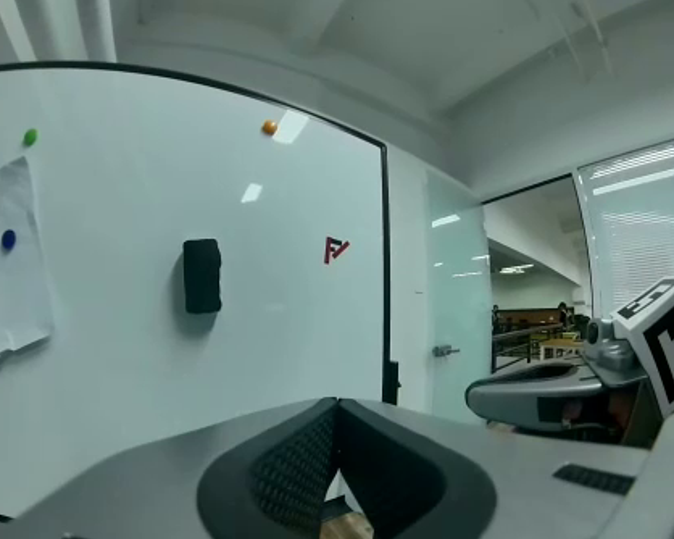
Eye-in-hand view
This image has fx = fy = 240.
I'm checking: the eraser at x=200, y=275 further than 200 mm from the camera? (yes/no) Yes
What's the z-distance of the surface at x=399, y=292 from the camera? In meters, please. It's about 1.577 m away.
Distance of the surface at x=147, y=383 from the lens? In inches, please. Somewhere near 11.8 in.
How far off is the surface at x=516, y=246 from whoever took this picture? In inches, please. It's roughly 95.6 in from the lens.
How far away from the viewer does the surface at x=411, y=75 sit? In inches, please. The camera is 79.2 in from the surface at x=411, y=75.
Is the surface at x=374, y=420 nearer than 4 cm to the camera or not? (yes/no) No
